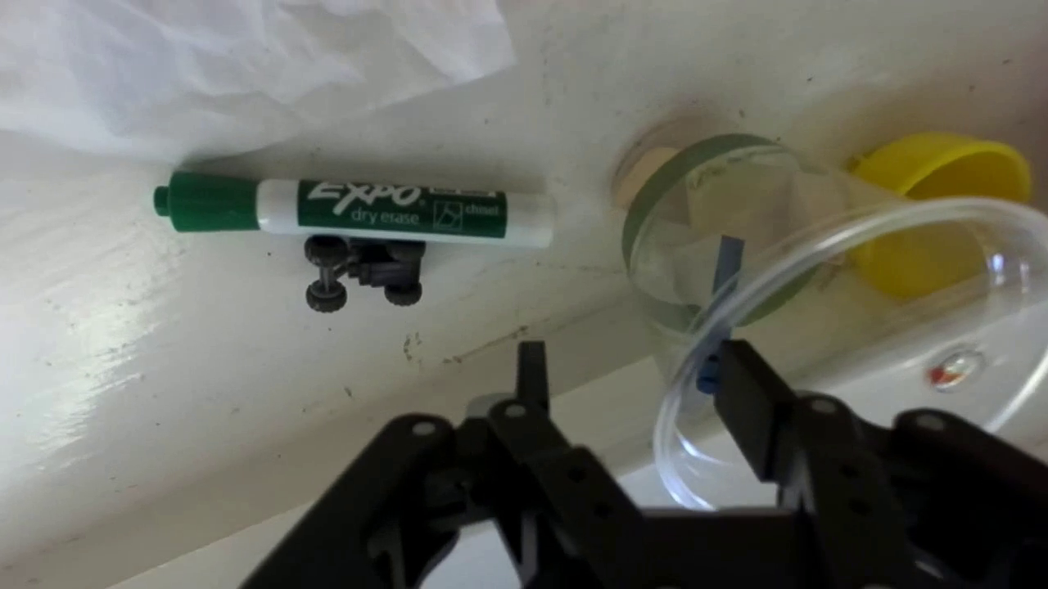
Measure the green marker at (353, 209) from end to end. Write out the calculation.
True size ≈ 12.1 cm
Edges: (153, 200), (554, 218)
Apparent size = √((554 - 153)² + (218 - 200)²) = 401 px
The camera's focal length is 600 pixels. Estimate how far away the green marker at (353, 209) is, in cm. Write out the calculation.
Distance = focal length · true size / apparent size = 600 · 12.1 / 401 = 18.1 cm
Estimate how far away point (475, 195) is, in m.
0.196
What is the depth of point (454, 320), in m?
0.240
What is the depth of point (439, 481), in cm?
11.1
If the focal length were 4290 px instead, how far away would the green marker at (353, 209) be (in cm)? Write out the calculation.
Distance = focal length · true size / apparent size = 4290 · 12.1 / 401 = 129.4 cm
